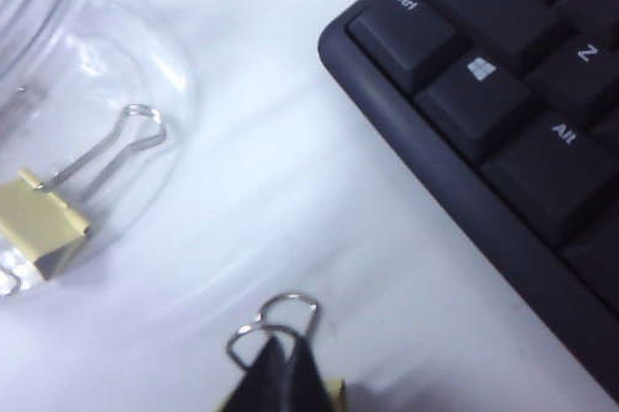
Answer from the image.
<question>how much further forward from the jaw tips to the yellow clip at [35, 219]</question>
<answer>0.046 m</answer>
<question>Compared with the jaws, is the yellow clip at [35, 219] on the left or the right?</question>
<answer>left</answer>
